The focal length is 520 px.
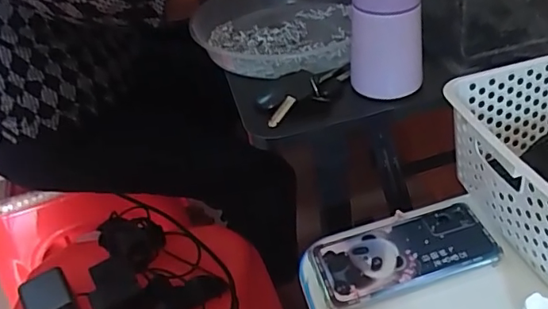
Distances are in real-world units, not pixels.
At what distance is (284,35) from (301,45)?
0.030 m

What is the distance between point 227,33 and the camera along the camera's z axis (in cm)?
70.1

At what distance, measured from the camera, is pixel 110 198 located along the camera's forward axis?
944mm

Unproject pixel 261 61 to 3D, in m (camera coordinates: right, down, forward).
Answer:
(-0.013, -0.105, 0.596)

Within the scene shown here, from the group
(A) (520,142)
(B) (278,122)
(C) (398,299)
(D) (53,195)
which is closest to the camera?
(C) (398,299)

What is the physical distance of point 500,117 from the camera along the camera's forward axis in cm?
54.9

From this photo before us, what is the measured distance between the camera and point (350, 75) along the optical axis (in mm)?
568

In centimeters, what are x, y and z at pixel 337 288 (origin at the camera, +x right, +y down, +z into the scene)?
(5.7, 11.7, 46.1)

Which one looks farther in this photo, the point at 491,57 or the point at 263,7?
the point at 263,7

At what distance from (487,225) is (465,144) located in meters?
0.083

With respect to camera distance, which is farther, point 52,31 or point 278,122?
point 52,31

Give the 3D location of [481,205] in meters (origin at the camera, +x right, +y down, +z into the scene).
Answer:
(0.209, 0.051, 0.508)

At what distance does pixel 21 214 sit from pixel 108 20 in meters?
0.475

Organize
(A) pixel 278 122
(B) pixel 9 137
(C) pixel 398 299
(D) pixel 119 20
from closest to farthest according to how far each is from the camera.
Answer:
1. (C) pixel 398 299
2. (A) pixel 278 122
3. (D) pixel 119 20
4. (B) pixel 9 137

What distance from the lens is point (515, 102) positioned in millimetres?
544

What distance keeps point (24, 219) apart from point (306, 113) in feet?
2.172

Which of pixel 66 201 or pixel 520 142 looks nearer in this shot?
pixel 520 142

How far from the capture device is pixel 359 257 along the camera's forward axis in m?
0.485

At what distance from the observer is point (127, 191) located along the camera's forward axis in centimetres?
93.0

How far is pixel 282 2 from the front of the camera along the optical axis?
76.8 centimetres

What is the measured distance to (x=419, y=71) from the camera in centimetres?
55.0

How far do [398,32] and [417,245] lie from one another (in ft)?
0.678

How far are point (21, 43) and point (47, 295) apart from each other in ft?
1.220
